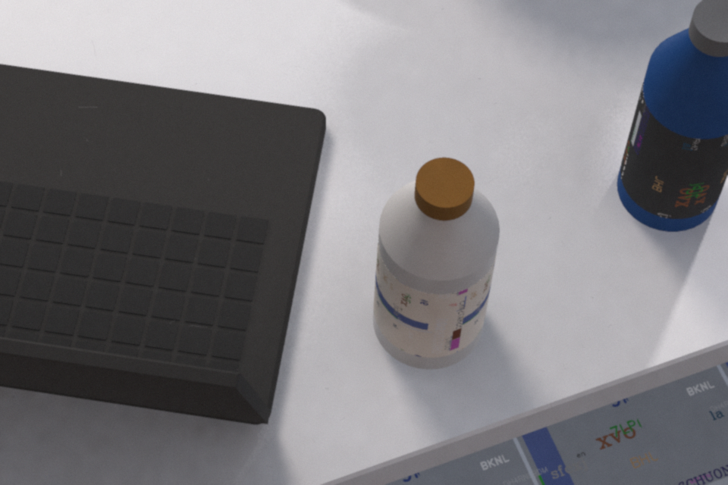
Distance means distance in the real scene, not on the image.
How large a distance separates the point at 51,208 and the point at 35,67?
0.366ft

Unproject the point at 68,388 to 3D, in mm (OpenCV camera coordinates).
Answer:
(-157, 77, 1009)

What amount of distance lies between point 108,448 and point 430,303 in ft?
0.646

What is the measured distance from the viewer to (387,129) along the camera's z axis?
115.6 centimetres

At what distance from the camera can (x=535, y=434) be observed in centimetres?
175.4

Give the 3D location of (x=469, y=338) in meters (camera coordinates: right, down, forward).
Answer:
(0.059, 0.053, 1.060)

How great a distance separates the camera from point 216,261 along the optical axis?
42.99 inches

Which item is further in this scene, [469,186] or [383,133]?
[383,133]

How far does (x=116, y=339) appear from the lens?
1065mm

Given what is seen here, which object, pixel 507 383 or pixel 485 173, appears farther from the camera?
pixel 485 173

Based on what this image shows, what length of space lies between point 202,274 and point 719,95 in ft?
1.007

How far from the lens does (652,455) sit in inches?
68.77

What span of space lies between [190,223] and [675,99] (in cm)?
28.8

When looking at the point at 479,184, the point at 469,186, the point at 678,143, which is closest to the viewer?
the point at 469,186

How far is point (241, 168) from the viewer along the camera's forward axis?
1125 mm

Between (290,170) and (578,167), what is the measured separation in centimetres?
17.4

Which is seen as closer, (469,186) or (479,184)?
(469,186)

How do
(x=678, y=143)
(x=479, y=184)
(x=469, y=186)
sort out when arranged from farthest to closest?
(x=479, y=184) > (x=678, y=143) > (x=469, y=186)

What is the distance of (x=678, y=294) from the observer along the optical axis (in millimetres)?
1105

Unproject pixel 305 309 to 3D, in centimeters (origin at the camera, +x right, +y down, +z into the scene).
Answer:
(-3.3, 3.9, 109.3)

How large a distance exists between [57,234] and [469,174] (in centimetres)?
26.8

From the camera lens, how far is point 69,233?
110.0 cm

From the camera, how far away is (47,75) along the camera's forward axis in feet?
3.788
